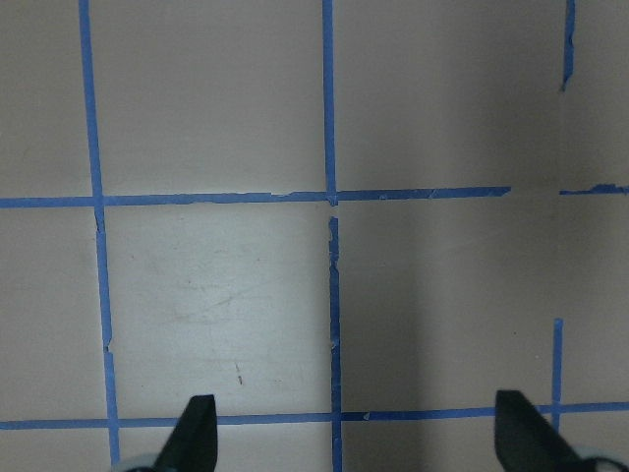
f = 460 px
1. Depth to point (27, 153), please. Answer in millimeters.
Roughly 464 millimeters from the viewpoint.
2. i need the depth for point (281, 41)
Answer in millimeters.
Estimated at 457 millimeters.
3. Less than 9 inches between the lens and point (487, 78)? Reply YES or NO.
NO
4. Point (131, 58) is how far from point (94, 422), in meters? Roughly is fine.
Approximately 0.39 meters.
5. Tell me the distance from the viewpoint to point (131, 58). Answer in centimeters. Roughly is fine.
Point (131, 58) sits about 46 centimeters away.
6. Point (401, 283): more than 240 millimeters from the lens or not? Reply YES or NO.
YES
